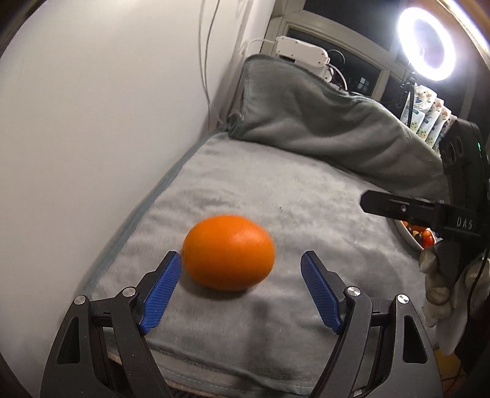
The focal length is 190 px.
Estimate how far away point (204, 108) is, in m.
0.318
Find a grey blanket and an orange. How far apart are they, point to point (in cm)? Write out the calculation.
Grey blanket: at (259, 342), depth ≈ 12.1 cm
Orange: at (227, 252), depth ≈ 12.6 cm
Difference in the image plane ≈ 8.2 cm
Depth difference = 12.6 - 12.1 = 0.5 cm
Distance = √(difference in the image plane² + depth difference²) = √(8.2² + 0.5²) = 8.2 cm
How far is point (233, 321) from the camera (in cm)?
13.2
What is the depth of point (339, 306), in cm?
6.5
